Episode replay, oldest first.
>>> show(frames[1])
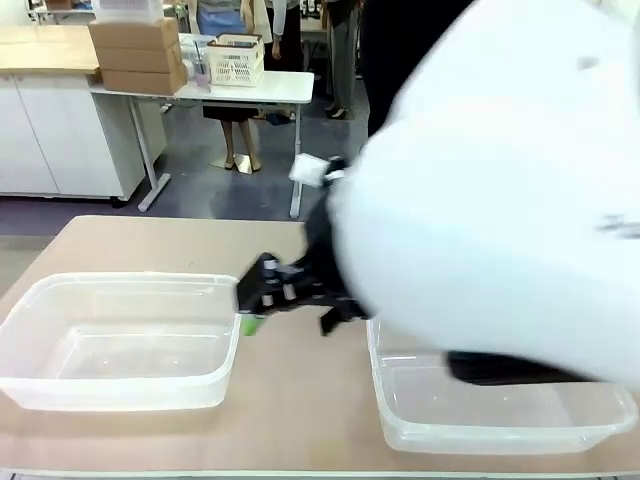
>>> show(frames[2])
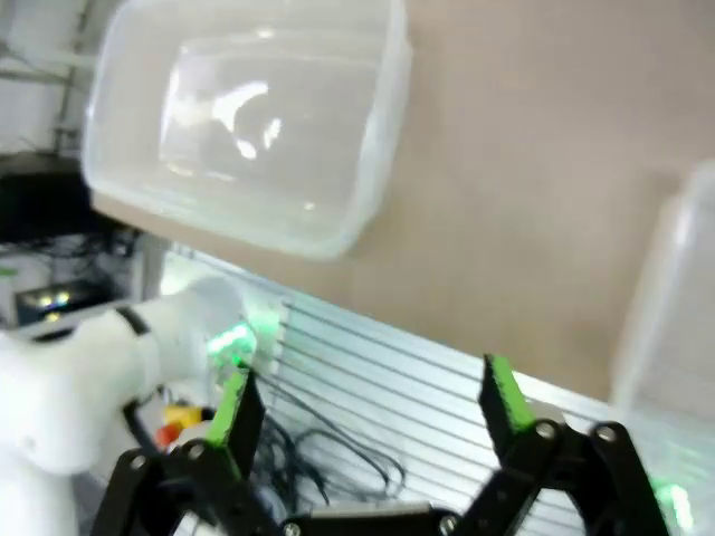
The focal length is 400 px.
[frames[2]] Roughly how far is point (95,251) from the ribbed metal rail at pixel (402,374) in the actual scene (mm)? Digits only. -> 1878
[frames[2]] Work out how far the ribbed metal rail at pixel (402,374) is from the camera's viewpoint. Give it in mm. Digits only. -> 526
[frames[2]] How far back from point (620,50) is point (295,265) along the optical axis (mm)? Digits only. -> 146
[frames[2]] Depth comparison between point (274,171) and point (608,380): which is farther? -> point (274,171)
